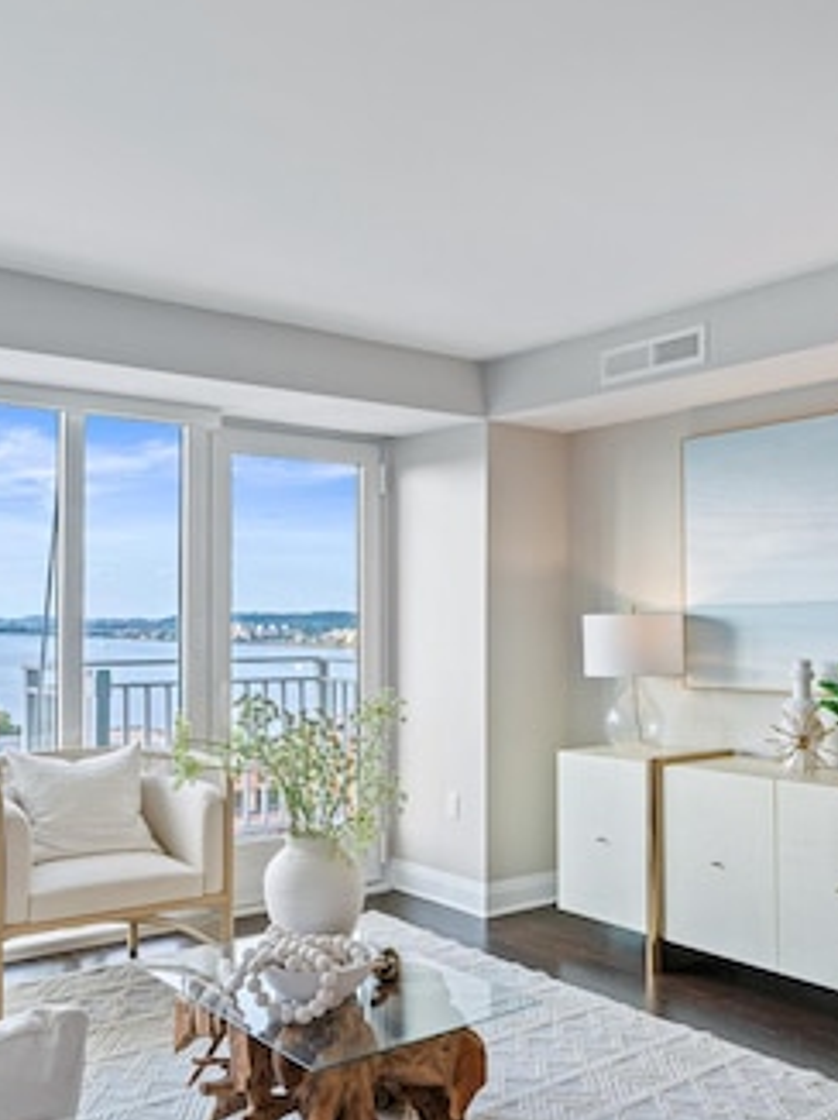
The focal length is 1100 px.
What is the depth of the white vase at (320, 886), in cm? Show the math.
Endpoints: (262, 886), (364, 886)
Real size ≈ 28.4 cm
Apparent size = 364 - 262 = 102 px
Distance from the camera = focal length × real size / apparent size = 1100 × 28.4 / 102 = 306.3 cm
